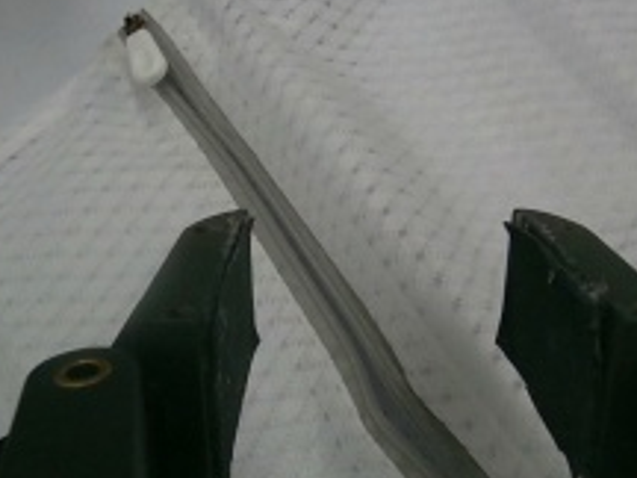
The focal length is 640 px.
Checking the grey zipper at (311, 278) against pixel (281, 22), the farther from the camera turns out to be pixel (281, 22).
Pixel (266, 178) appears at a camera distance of 176 millimeters.
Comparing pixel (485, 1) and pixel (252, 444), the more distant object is pixel (485, 1).
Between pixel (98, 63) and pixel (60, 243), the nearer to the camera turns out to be pixel (60, 243).
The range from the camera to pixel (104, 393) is 67 millimeters.
